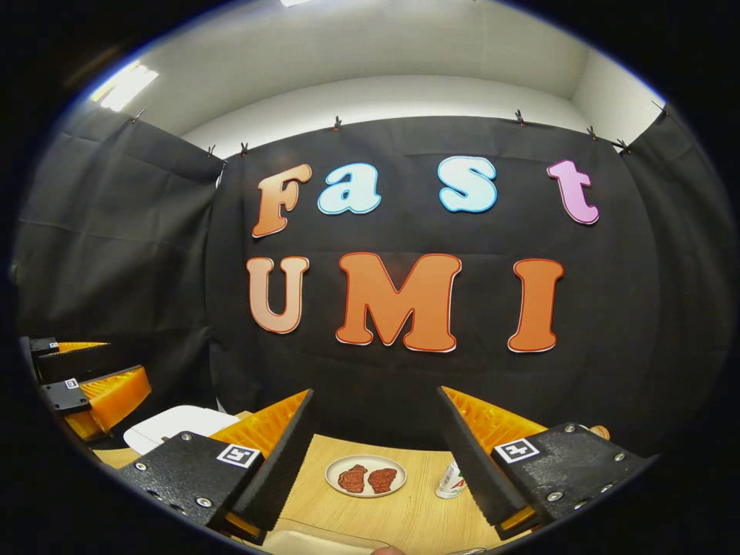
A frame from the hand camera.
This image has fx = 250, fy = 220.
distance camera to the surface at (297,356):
30.8 inches
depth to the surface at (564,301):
21.9 inches
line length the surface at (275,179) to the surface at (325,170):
9.2 inches
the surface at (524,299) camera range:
23.5 inches
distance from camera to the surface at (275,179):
35.3 inches
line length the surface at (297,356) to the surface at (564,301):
34.8 inches
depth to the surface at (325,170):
33.0 inches
